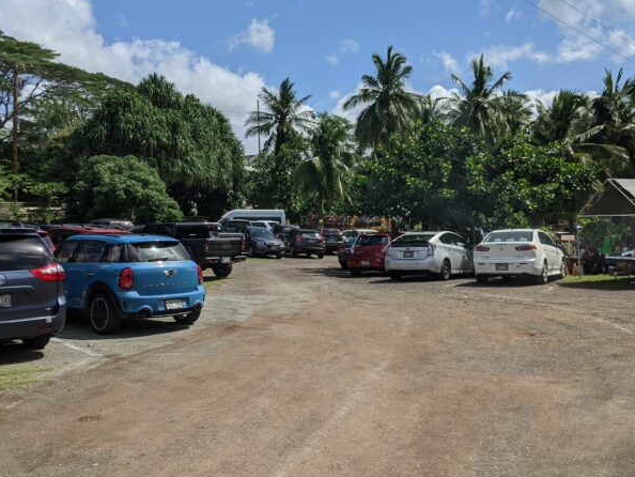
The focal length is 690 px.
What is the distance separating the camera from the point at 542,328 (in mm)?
11471

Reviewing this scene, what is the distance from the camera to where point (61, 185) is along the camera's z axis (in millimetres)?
36739

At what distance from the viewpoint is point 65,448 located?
18.2 feet

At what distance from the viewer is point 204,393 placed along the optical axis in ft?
23.9

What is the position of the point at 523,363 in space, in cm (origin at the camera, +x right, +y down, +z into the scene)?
(256, 155, 872)

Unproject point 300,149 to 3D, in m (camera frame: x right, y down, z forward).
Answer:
(-1.27, -6.83, 53.05)

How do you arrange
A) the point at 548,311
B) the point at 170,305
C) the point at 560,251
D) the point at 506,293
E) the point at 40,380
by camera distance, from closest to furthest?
1. the point at 40,380
2. the point at 170,305
3. the point at 548,311
4. the point at 506,293
5. the point at 560,251

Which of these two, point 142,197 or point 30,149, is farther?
point 30,149

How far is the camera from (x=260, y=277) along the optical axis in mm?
23047

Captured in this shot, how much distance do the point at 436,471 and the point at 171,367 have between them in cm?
457

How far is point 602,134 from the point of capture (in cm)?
4123

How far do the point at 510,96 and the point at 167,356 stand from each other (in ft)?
160

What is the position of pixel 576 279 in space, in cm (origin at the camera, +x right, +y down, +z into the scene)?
(760, 120, 2056)

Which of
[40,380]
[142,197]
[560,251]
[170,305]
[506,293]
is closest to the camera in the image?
[40,380]

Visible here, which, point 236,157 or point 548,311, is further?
point 236,157

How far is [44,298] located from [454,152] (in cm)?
2079

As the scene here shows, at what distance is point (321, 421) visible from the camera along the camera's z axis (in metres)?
6.19

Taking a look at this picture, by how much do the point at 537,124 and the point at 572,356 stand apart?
39.7 metres

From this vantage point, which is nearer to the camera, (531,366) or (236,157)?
(531,366)

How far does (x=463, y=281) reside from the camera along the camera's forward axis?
20.8 metres

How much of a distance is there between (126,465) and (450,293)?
1324 centimetres

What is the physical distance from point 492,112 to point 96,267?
121ft

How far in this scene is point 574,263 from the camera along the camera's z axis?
74.1 feet
